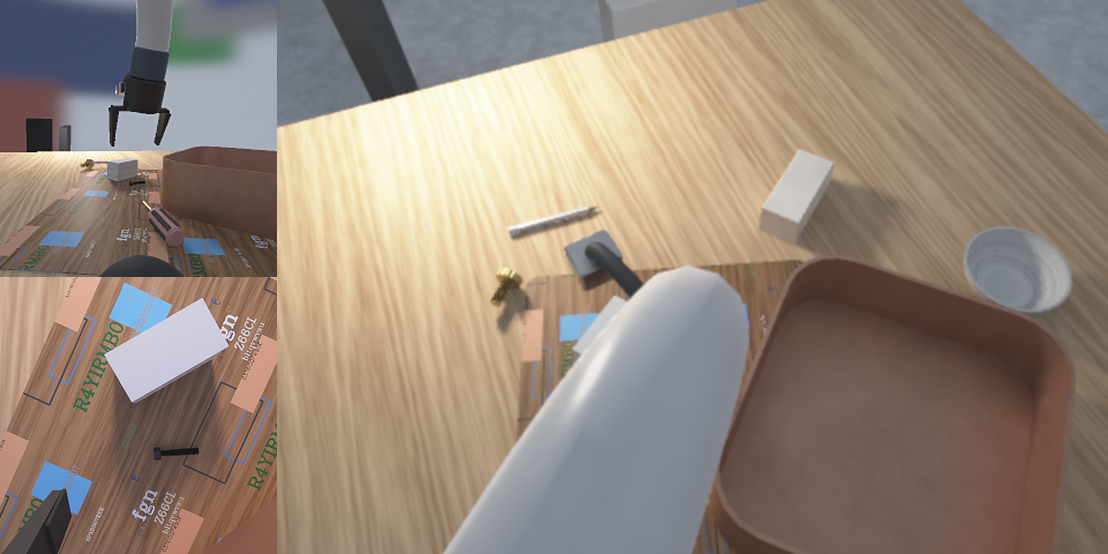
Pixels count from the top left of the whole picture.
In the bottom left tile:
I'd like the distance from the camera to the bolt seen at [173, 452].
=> The depth of the bolt seen at [173, 452] is 0.195 meters.
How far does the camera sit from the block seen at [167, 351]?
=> From the viewpoint of this photo, the block seen at [167, 351] is 0.156 meters away.
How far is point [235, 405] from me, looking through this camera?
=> The range from the camera to point [235, 405] is 0.197 meters.
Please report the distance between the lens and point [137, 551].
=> Point [137, 551] appears at a camera distance of 0.206 meters.
